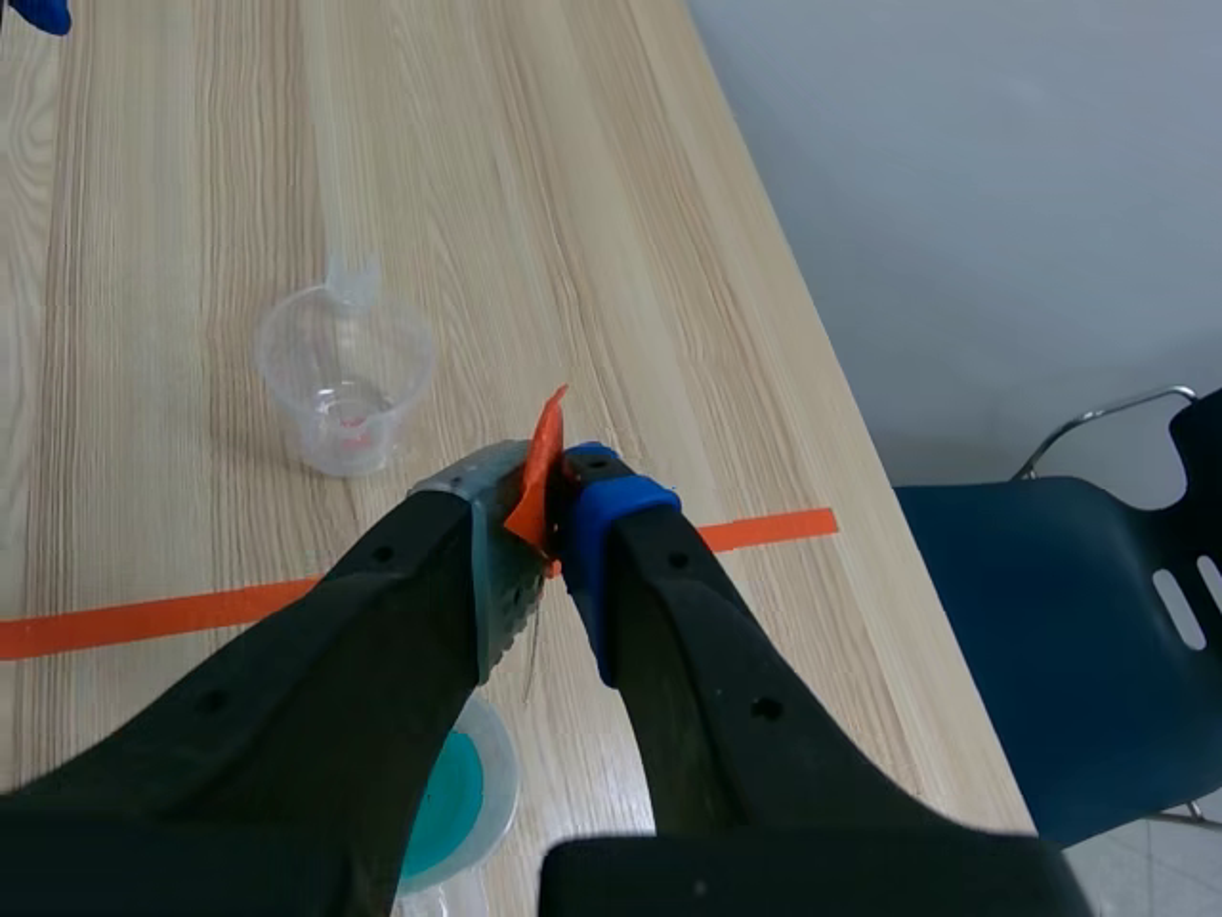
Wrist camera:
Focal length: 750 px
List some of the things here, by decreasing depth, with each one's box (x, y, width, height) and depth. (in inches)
dark blue chair: [897, 390, 325, 456]; 34.8 in
clear plastic measuring cup: [256, 269, 177, 207]; 19.5 in
clear container with teal contents: [395, 695, 124, 222]; 15.2 in

